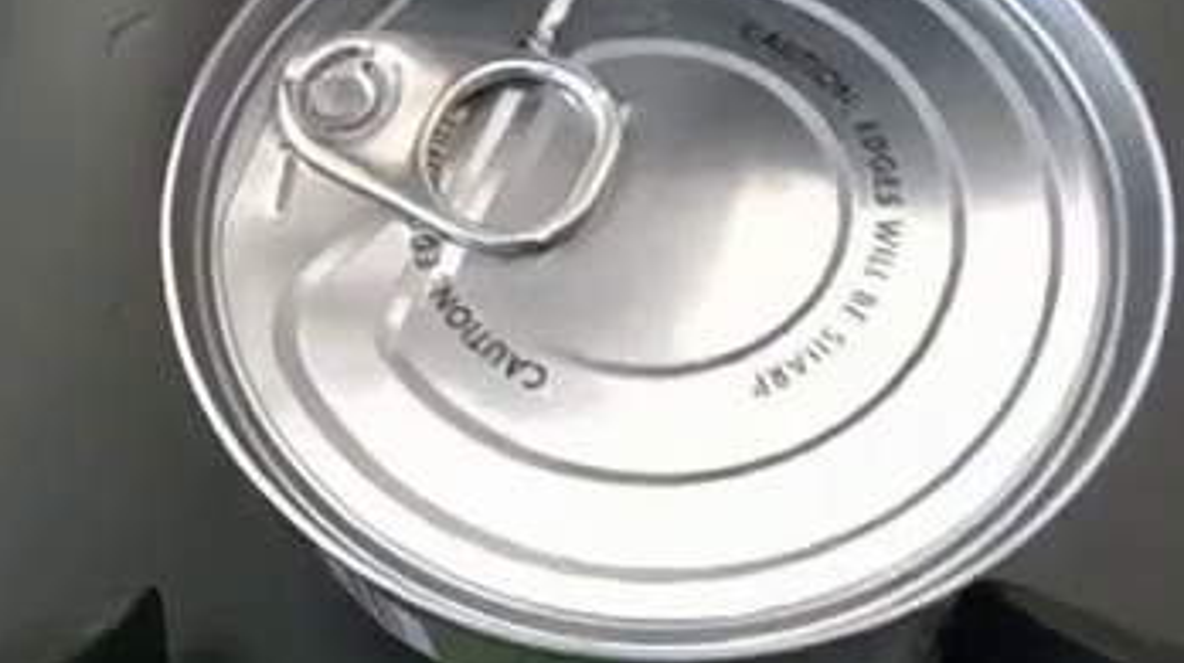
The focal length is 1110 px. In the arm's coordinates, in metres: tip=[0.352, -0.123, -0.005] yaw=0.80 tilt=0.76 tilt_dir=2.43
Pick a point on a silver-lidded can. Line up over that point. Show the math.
Silver-lidded can: at (671, 215)
Where the gripper would land: (567, 628)
Offset right in the picture: about 0.007 m
Offset up in the picture: about 0.025 m
Picture right, in the arm's axes = (cos(yaw), sin(yaw)) = (cos(0.80), sin(0.80)) = (0.697, 0.717)
Picture up, in the arm's axes = (-sin(yaw), cos(yaw)) = (-0.717, 0.697)
Move = offset right * picture right + offset up * picture up = 0.007 * (0.697, 0.717) + 0.025 * (-0.717, 0.697) = (-0.013, 0.022) m
New position = tip + move = (0.352, -0.123) + (-0.013, 0.022) = (0.339, -0.101) m
Distance to move = sqrt((-0.013)^2 + 0.022^2) = 0.026 m
Lined up already (within 0.02 m)? 0.026 >= 0.02, so no
